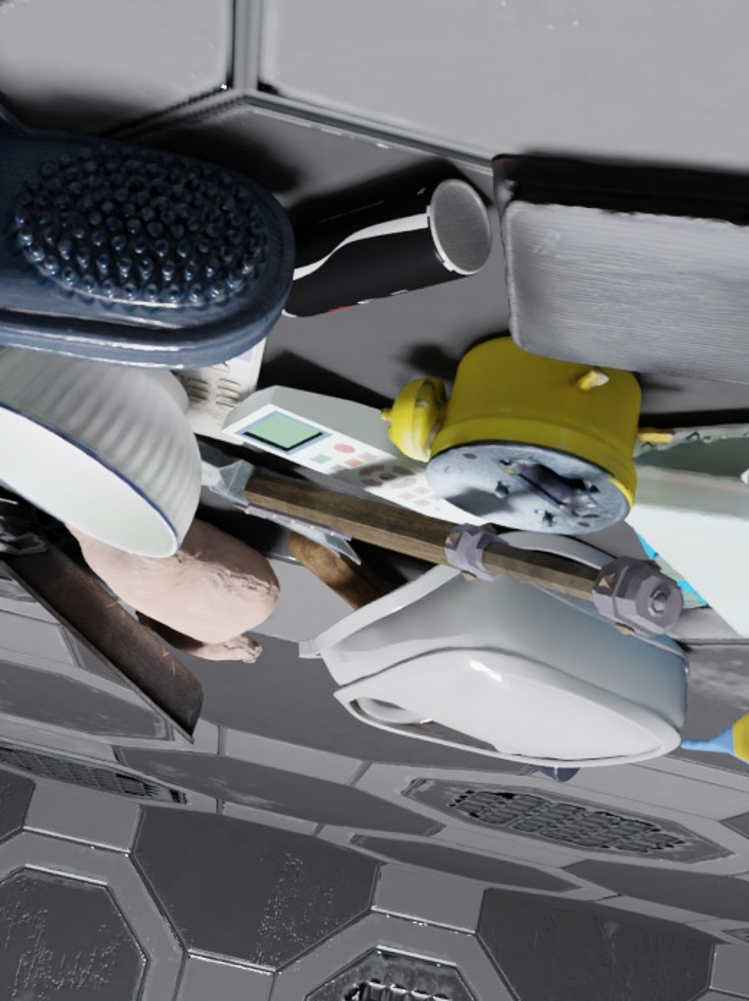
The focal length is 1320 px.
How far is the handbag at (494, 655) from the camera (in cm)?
77.2
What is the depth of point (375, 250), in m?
0.429
